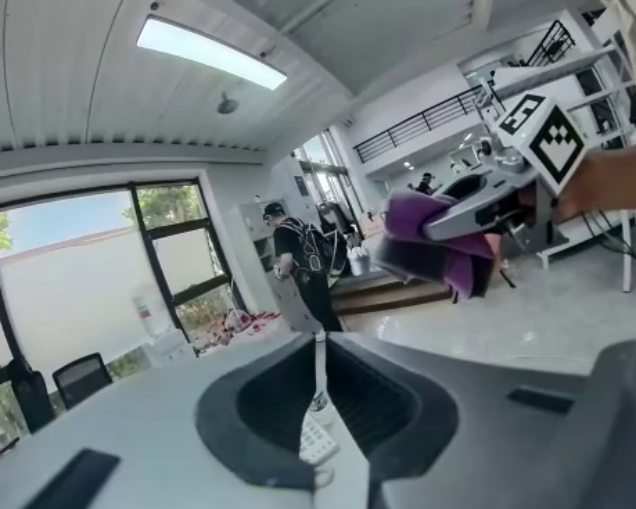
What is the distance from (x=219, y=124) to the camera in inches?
84.53

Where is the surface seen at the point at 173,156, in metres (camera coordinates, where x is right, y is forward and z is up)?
(-1.799, 2.095, 1.176)

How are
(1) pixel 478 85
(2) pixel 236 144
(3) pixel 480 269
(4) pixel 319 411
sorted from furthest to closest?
1. (1) pixel 478 85
2. (2) pixel 236 144
3. (4) pixel 319 411
4. (3) pixel 480 269

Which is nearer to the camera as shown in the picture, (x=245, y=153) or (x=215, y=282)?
(x=215, y=282)

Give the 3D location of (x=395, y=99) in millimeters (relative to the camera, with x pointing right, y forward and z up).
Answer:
(2872, 6087, 5581)

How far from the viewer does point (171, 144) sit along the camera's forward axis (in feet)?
6.789

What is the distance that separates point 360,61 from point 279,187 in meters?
2.461

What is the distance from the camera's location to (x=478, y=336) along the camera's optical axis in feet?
4.544

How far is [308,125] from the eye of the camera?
2773 mm

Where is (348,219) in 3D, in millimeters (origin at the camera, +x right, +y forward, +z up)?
(746, 4996, 839)

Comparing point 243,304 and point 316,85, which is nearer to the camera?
point 316,85

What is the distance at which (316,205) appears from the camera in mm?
4533

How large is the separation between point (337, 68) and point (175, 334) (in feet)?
10.795

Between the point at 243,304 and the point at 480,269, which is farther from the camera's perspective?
the point at 243,304

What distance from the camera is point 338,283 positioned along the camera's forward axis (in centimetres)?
354.1

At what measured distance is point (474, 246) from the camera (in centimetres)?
20.8

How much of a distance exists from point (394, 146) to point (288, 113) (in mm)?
5626

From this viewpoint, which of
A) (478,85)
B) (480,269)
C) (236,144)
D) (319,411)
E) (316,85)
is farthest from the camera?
(478,85)

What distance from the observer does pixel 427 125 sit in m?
5.908

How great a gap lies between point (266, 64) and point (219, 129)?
1408 millimetres

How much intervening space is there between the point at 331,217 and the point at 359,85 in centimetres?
285.4

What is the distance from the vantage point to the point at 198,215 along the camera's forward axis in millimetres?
2701

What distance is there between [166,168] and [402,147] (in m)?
7.277
